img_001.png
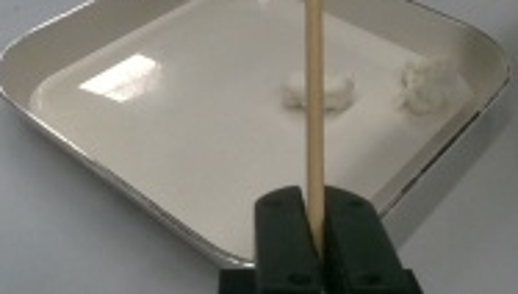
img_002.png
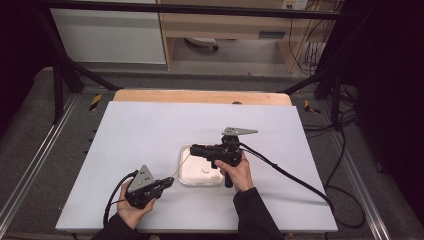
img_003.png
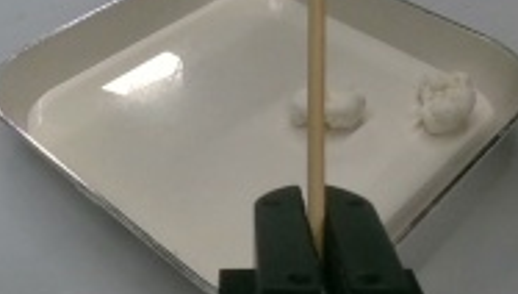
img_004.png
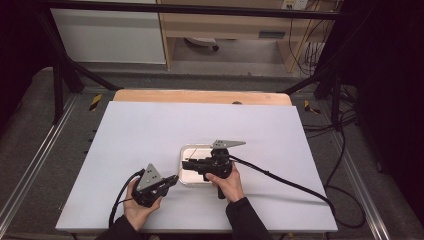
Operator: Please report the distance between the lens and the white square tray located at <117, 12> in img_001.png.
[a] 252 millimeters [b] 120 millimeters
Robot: a
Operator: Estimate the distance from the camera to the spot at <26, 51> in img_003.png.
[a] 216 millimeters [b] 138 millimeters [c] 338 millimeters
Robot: a
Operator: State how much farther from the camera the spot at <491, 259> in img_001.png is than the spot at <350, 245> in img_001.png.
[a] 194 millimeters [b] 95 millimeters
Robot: b
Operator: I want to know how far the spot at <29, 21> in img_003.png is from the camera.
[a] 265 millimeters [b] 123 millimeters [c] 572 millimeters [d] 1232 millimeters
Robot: a
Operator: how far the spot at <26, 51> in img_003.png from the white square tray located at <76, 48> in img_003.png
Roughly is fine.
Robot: 20 millimeters
